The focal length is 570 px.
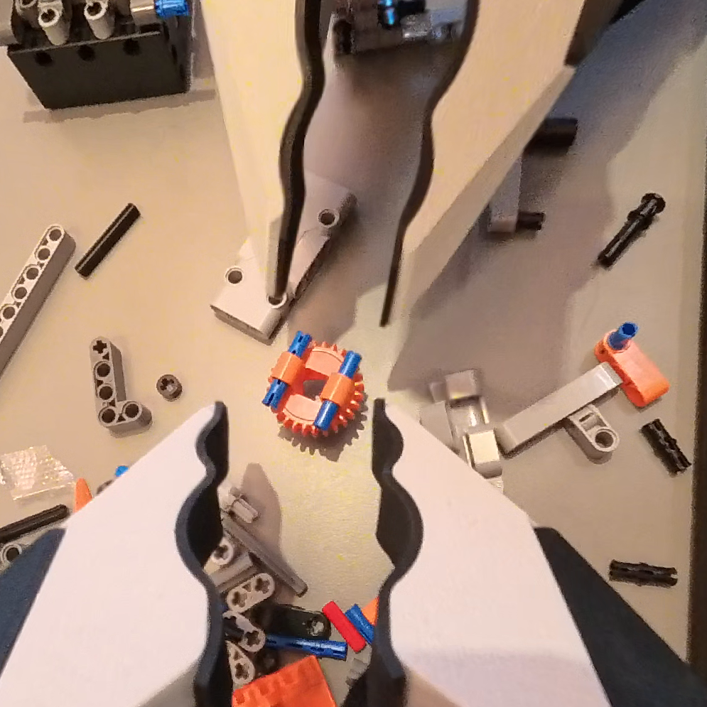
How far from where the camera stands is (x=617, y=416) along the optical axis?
0.18 m

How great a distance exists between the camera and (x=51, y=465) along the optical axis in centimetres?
18.0

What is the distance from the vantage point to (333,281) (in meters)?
0.20

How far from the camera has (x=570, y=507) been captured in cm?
16.8

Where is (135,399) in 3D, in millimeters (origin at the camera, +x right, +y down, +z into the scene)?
(-75, 17, 188)

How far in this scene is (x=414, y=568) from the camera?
8.1cm

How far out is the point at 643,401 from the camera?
0.17 meters

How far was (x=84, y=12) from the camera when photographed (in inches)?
8.11

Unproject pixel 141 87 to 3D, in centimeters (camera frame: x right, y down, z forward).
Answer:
(-8.0, -9.4, 22.9)

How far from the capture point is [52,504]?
175mm

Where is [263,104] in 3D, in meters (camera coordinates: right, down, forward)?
(-0.020, -0.050, 0.133)

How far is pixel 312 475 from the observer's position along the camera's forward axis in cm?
17.5
